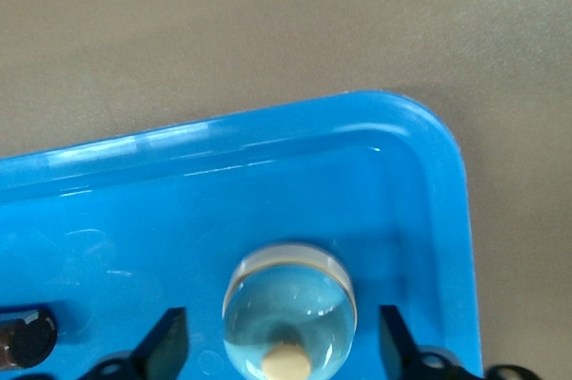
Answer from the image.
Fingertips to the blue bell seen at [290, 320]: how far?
It's 1.2 cm.

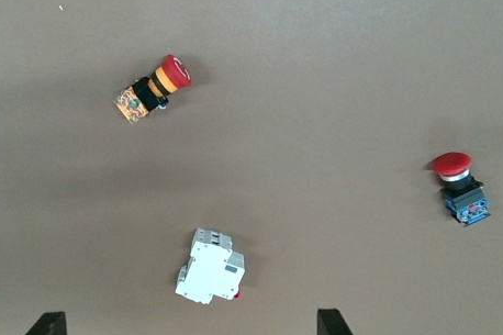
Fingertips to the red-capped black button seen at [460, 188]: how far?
It's 40.4 cm.

